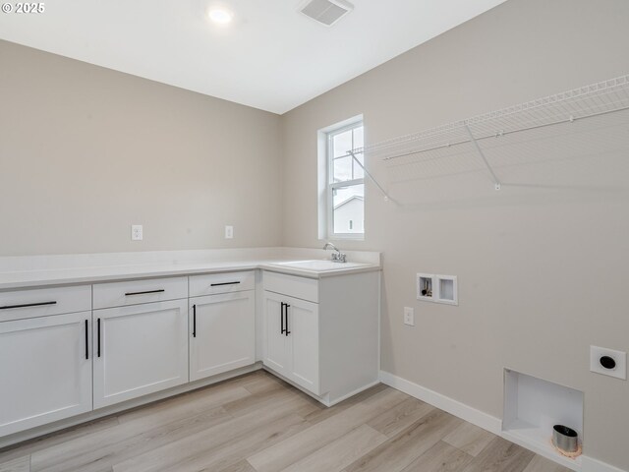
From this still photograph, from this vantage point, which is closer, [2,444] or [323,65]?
[2,444]

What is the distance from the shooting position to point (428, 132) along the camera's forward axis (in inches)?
82.0

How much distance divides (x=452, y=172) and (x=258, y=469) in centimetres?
190

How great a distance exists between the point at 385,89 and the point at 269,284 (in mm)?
1673

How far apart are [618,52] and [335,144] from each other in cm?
197

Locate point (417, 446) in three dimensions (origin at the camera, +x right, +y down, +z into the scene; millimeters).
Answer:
(532, 1091, 1725)

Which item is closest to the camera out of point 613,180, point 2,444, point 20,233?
point 613,180

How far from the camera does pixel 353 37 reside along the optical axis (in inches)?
83.1

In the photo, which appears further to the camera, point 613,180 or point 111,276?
point 111,276

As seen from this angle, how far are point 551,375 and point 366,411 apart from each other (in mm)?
1028

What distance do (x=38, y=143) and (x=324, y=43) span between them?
6.57 ft

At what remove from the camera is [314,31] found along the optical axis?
205cm

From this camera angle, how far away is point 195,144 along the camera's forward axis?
2891 mm

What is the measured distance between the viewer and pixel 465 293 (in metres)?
1.97

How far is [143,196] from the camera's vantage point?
2623mm

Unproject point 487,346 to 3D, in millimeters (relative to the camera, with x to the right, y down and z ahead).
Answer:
(977, 623, 1877)

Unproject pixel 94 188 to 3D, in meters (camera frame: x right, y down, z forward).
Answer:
(-1.59, -0.34, 2.41)

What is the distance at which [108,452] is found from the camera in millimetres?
1681

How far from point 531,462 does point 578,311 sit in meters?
0.76

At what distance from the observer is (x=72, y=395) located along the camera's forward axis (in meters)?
1.86

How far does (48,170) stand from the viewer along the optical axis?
2242mm

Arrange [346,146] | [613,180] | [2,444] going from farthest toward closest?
[346,146]
[2,444]
[613,180]
